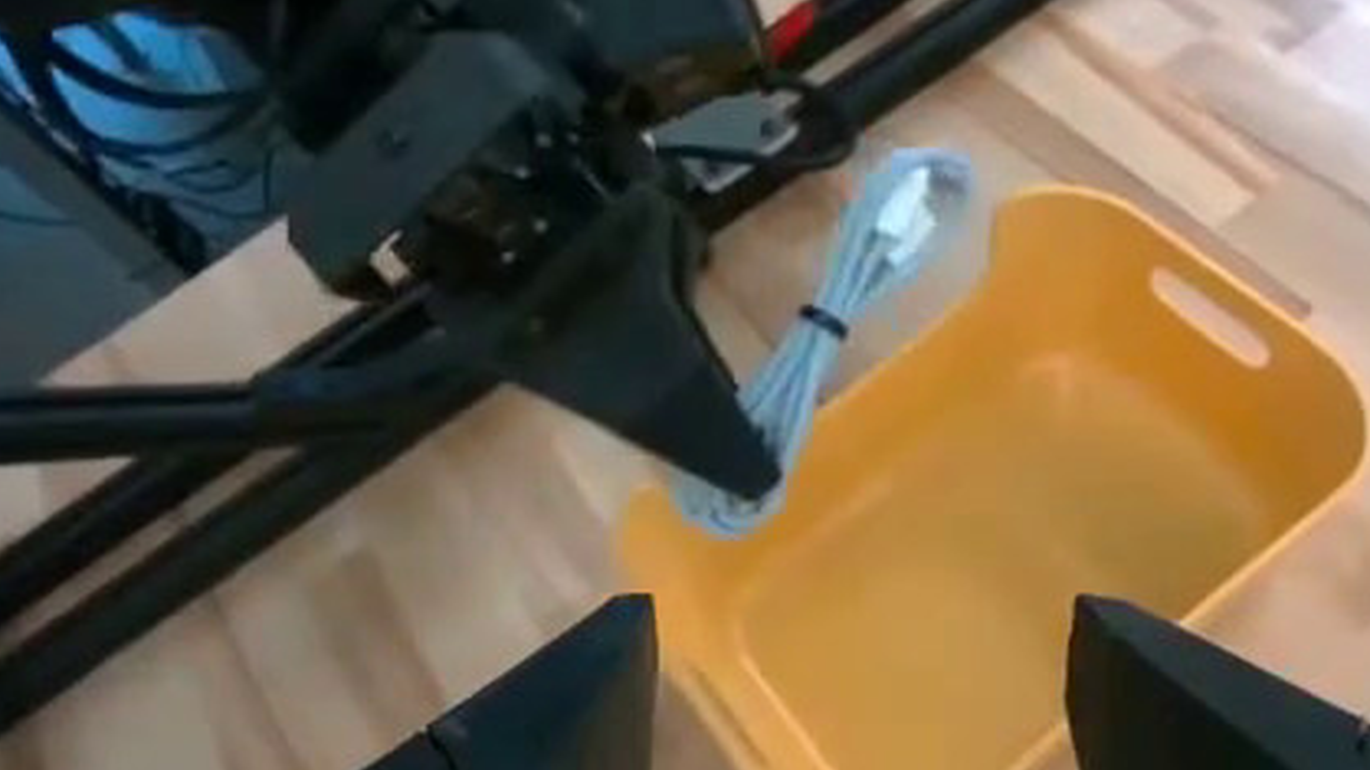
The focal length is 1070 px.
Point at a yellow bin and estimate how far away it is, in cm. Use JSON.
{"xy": [1102, 440], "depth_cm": 39.3}
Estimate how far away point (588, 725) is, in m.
0.077
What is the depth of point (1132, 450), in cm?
38.7
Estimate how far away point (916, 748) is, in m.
0.363
